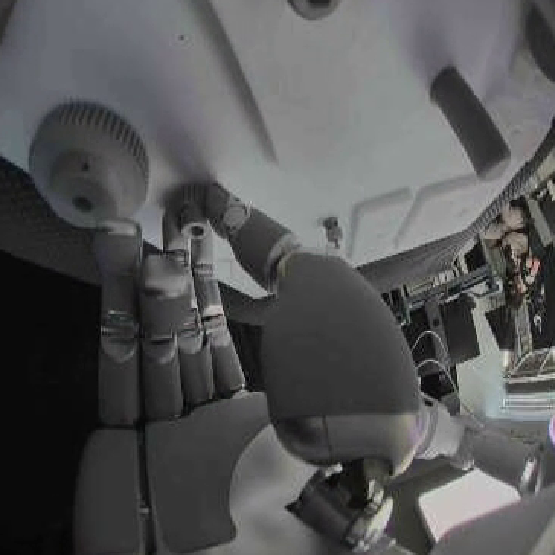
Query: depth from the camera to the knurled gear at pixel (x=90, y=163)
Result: ~5.2 centimeters
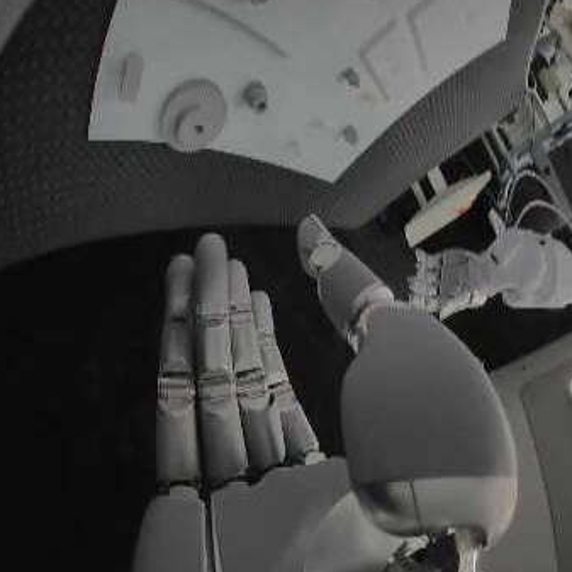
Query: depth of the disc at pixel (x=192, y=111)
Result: ~18.5 centimeters
